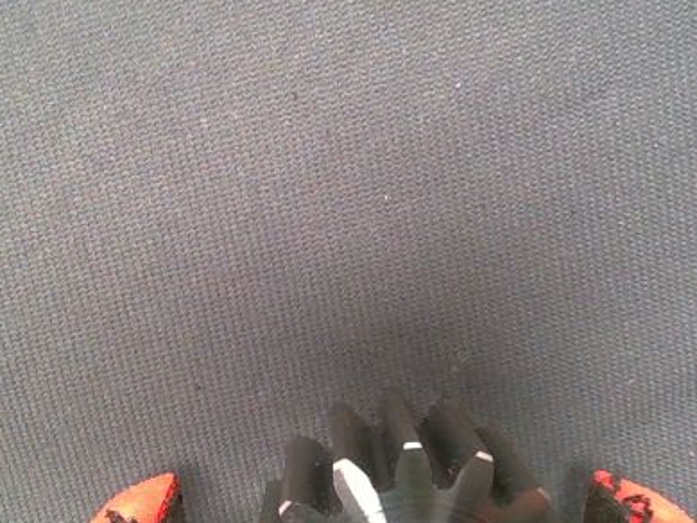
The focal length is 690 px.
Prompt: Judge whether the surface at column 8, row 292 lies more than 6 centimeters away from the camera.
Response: yes

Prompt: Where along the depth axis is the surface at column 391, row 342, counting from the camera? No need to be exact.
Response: 10 centimeters

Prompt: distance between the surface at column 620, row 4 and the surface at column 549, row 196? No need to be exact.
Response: 3 centimeters

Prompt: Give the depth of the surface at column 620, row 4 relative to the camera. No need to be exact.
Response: 10 centimeters

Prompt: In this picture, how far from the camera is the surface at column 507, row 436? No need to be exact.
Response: 10 centimeters

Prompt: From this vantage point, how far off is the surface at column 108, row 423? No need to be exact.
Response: 10 centimeters

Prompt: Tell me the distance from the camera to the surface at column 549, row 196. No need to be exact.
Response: 10 centimeters

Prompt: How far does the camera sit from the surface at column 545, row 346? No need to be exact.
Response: 10 centimeters

